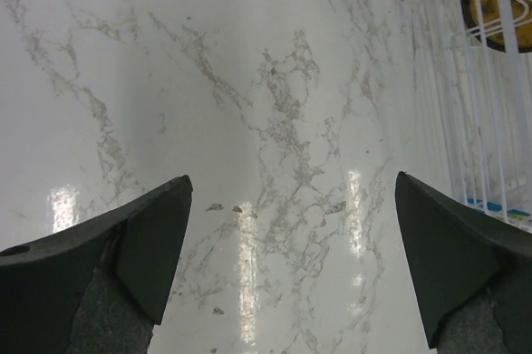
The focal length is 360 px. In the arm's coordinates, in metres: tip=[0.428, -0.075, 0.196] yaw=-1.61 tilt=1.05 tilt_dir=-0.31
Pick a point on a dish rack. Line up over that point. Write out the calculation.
Dish rack: pixel (488, 90)
Spot straight below the gripper: (207, 180)
Gap right in the image ≈ 0.376 m
Gap up in the image ≈ 0.119 m
Image right, in the arm's axes = (cos(yaw), sin(yaw)) = (cos(-1.61), sin(-1.61)) = (-0.039, -0.999)
Image up, in the arm's axes = (-sin(yaw), cos(yaw)) = (0.999, -0.039)
Move = gap right * image right + gap up * image up = 0.376 * (-0.039, -0.999) + 0.119 * (0.999, -0.039) = (0.104, -0.380) m
Target = tip + move = (0.428, -0.075) + (0.104, -0.380) = (0.532, -0.455) m
Distance to move = sqrt(0.104^2 + (-0.380)^2) = 0.394 m
Lined up to begin with (within 0.02 m)? 0.394 >= 0.02, so no
